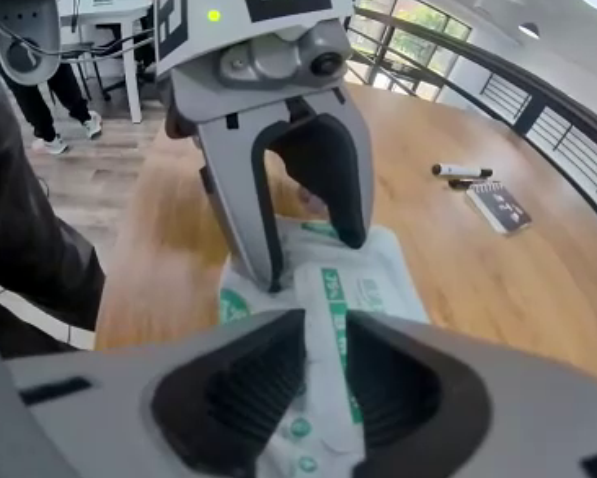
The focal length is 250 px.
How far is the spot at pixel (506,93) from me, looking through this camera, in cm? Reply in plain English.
The camera sees the spot at pixel (506,93) at a depth of 387.5 centimeters.
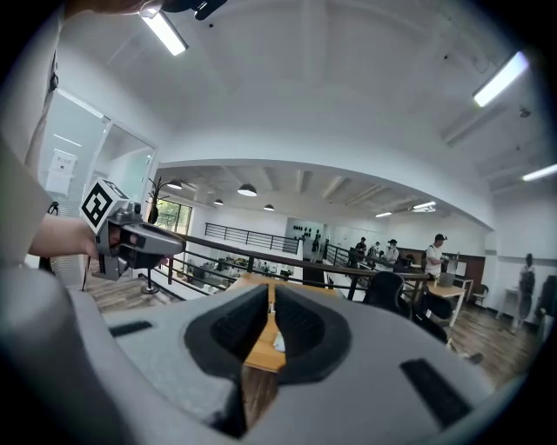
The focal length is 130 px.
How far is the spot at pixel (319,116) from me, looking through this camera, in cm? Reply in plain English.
The camera sees the spot at pixel (319,116) at a depth of 149.5 centimeters.
